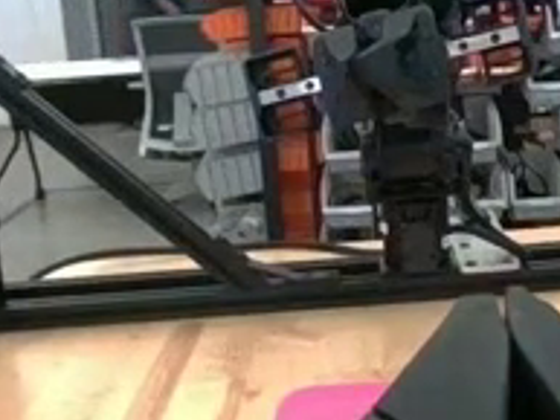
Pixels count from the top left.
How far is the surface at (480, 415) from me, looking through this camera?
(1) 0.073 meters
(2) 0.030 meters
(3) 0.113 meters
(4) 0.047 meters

(1)

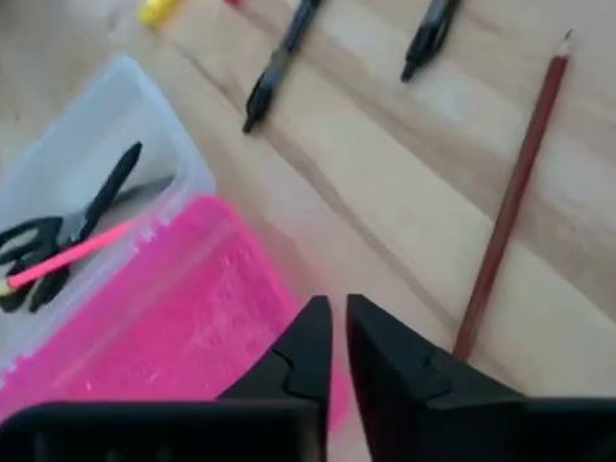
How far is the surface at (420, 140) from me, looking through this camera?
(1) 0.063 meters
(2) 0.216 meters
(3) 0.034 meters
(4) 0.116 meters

(2)

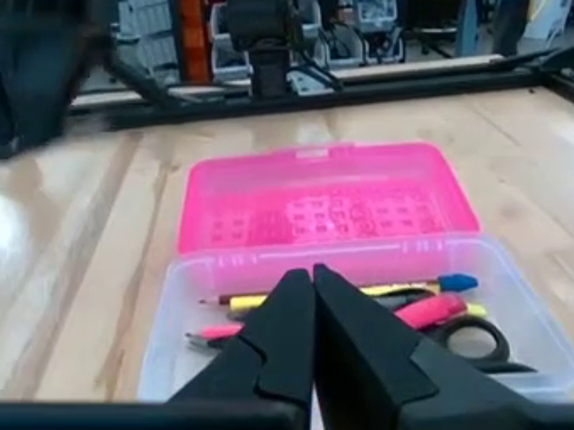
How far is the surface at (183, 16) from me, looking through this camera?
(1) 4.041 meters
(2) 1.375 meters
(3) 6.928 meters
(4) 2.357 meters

(4)

